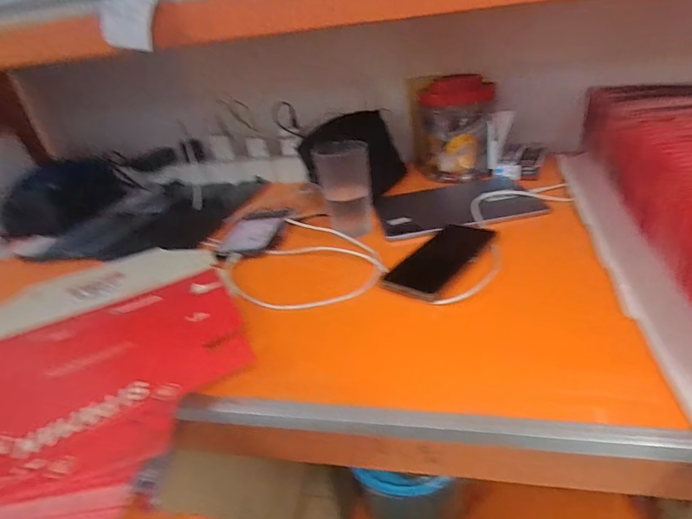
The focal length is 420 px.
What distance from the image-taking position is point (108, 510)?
1.044 ft

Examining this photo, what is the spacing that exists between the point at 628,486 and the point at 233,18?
70.2 centimetres

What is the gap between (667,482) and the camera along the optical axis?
275mm

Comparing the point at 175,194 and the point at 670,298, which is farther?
the point at 175,194

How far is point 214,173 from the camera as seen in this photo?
978 mm

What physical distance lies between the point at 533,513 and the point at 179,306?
0.919m

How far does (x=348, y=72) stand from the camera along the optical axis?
2.882 feet

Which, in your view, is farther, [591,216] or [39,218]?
[39,218]

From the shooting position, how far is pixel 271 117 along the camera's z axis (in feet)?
2.840

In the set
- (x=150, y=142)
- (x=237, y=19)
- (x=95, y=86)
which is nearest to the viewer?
(x=237, y=19)

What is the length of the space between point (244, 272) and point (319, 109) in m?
0.447

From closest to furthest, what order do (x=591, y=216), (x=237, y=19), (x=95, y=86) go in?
1. (x=591, y=216)
2. (x=237, y=19)
3. (x=95, y=86)

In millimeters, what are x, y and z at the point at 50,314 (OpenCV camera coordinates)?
(-346, 65, 536)

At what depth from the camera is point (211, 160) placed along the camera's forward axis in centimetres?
97.6

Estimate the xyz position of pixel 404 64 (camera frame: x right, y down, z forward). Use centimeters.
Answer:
(13.1, -42.4, 89.9)

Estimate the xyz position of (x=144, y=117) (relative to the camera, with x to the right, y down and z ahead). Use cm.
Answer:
(-51.3, -36.8, 114.5)

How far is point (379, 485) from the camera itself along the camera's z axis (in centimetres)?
75.7

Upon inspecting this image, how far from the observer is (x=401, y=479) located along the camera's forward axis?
0.752m

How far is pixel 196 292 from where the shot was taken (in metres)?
0.513

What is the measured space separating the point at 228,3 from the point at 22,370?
0.508 metres

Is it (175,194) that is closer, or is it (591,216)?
(591,216)

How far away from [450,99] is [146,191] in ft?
2.182
